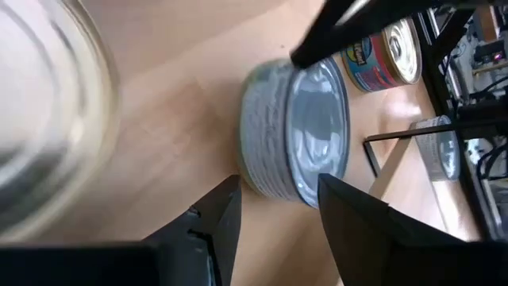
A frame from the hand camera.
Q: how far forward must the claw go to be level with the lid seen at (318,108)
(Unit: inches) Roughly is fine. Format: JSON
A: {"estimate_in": 2}
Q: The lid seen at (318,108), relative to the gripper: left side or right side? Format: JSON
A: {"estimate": "right"}
